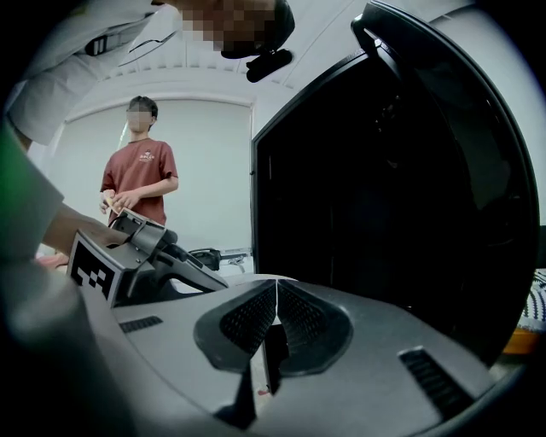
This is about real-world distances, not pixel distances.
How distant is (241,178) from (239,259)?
95.0 centimetres

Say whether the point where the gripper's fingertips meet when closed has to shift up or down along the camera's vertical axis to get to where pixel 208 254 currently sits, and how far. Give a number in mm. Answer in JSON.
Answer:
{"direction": "down", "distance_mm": 290}

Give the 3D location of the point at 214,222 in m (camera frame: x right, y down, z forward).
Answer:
(-0.679, 0.053, 1.377)

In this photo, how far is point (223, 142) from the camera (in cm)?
144.0

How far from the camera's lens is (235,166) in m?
1.495

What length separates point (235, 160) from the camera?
149.8 cm

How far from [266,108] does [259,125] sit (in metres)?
0.365

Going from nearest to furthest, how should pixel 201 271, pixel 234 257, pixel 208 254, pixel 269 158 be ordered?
1. pixel 201 271
2. pixel 269 158
3. pixel 208 254
4. pixel 234 257

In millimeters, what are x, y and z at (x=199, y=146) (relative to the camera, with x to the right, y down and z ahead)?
(-914, -861, 1318)

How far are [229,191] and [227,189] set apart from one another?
0.119 ft

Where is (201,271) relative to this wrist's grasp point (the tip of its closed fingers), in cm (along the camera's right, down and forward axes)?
(-9.0, 1.9, 4.5)

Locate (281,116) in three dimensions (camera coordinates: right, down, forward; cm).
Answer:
(1.2, -20.1, 21.9)

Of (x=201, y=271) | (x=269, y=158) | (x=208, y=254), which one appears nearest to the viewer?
(x=201, y=271)

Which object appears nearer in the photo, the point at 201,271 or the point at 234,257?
the point at 201,271

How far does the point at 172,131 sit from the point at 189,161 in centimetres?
51.7

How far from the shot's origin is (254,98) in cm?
142.1

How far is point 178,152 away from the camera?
121.5cm

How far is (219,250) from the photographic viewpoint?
138.3 centimetres

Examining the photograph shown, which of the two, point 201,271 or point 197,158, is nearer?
point 201,271

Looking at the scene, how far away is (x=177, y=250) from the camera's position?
15.8 centimetres

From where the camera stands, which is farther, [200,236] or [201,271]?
[200,236]

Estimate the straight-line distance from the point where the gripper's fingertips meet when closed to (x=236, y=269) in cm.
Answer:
127.9

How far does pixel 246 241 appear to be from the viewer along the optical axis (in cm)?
153.0

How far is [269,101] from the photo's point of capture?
4.956ft

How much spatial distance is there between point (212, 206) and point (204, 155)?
631mm

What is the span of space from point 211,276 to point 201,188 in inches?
56.84
